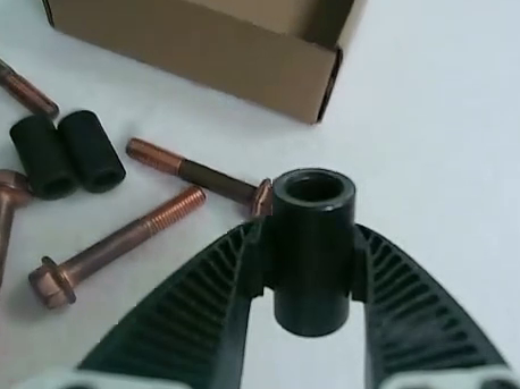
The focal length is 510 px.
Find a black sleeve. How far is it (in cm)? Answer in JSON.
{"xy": [312, 286], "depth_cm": 12.6}
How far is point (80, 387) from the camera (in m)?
0.075
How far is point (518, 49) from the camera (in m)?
0.350
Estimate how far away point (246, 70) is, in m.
0.254
